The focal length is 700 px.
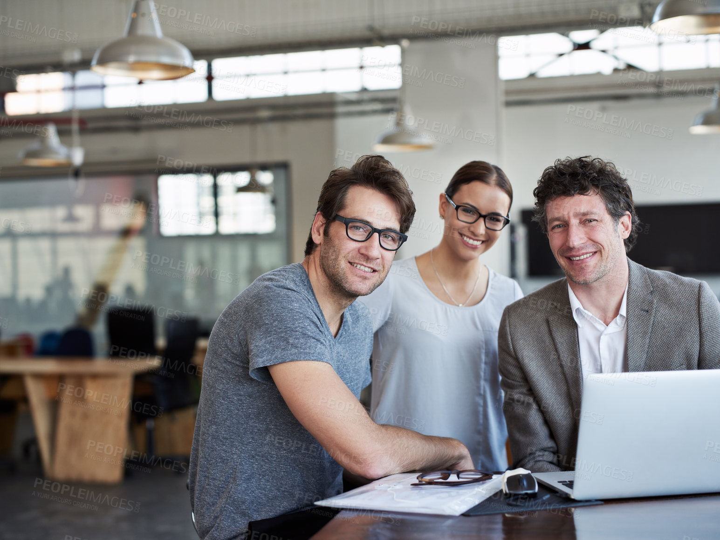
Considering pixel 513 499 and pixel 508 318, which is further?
pixel 508 318

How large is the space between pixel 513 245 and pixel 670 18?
6.33 metres

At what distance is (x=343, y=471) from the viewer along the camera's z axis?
6.63 ft

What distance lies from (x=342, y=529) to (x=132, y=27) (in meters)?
2.98

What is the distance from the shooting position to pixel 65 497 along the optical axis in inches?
205

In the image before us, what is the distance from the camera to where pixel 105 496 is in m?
5.19

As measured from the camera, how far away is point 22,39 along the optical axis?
1005 cm

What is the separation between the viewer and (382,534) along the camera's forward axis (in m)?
1.36

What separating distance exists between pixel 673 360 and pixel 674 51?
8.67 m

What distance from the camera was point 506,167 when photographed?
974 centimetres

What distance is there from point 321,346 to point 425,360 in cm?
79

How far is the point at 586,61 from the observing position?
9.58 m

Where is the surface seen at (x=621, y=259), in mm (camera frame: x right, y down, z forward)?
(753, -29, 2022)

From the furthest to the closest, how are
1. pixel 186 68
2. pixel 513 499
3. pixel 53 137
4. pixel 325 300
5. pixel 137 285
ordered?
pixel 137 285, pixel 53 137, pixel 186 68, pixel 325 300, pixel 513 499

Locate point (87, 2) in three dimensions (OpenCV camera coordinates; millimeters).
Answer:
(-3700, -3638, 9588)

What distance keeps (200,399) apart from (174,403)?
4.14 metres

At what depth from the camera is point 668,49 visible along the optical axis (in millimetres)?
9301

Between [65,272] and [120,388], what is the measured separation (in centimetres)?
602

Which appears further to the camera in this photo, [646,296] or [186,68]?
[186,68]

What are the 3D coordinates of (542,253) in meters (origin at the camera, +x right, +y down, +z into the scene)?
(2.44, -0.22, 9.40)

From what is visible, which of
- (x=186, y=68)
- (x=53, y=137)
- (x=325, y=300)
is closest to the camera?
(x=325, y=300)

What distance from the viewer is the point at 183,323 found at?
606 cm

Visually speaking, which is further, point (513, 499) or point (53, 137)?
point (53, 137)
